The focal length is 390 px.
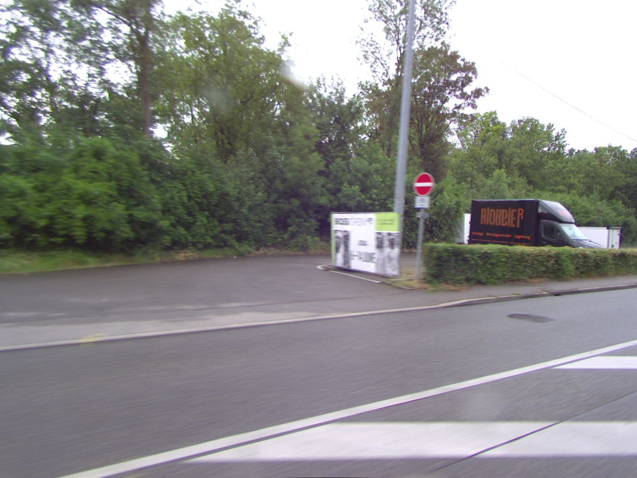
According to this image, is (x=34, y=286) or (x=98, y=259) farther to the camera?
(x=98, y=259)

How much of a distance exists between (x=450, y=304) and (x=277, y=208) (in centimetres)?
1500

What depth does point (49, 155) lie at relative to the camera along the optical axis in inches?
550

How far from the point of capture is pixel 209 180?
59.3ft

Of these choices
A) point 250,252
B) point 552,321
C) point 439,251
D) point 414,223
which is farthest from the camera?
point 414,223

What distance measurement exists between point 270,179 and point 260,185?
0.77 metres

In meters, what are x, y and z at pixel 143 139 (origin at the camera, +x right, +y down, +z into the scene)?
(-7.00, -3.82, 16.03)

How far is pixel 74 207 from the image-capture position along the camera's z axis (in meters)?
13.4

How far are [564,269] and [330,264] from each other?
8.26 meters

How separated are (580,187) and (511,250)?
58906 millimetres

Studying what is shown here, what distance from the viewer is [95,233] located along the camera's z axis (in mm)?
15058

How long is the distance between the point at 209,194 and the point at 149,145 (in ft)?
12.4

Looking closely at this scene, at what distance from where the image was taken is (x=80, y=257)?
1377 cm

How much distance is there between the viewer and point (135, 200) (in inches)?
640

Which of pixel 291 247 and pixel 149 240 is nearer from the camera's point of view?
pixel 149 240

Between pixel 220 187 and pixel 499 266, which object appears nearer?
pixel 499 266

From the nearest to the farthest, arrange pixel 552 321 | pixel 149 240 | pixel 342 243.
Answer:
pixel 552 321
pixel 342 243
pixel 149 240

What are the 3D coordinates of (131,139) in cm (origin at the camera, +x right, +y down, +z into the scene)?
(-740, -378, 1587)

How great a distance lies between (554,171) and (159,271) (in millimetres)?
61756

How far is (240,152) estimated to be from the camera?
2127cm

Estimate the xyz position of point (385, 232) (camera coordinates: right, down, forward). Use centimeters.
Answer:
(192, -17, 1118)

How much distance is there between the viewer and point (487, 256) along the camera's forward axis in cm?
1149

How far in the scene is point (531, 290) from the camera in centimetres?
1032
